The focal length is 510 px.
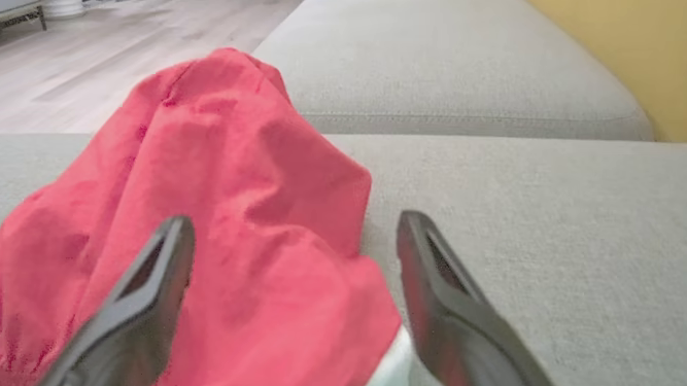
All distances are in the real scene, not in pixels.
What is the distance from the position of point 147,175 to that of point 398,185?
0.656ft

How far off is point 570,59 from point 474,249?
1.782 feet

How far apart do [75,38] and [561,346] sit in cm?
287.1

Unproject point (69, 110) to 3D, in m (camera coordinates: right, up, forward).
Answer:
(-0.904, 0.273, 1.587)

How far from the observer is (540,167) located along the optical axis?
40.5 centimetres

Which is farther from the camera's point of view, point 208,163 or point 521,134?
point 521,134

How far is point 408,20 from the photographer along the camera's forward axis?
90.4 centimetres

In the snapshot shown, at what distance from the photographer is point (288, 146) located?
0.820ft

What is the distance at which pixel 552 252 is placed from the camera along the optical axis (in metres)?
0.309

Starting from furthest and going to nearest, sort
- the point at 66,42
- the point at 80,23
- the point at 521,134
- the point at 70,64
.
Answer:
the point at 80,23 → the point at 66,42 → the point at 70,64 → the point at 521,134

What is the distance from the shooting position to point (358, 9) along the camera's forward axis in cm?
99.9

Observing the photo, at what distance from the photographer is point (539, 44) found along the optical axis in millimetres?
798

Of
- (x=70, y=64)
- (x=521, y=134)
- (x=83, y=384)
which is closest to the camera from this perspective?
(x=83, y=384)

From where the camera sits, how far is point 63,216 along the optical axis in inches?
8.06

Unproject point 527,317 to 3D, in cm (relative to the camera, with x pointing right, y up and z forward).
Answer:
(9.1, -6.2, 26.4)

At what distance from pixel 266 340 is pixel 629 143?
0.412 m

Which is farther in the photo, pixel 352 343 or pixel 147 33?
pixel 147 33

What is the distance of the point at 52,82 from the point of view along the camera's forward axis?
185.6cm

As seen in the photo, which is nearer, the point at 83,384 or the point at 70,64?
the point at 83,384

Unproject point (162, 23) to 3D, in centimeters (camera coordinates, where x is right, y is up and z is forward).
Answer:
(-103.0, 96.8, 278.6)

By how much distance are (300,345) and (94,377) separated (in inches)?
4.58

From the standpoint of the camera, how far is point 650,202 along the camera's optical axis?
366mm

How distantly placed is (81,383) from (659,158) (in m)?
0.471
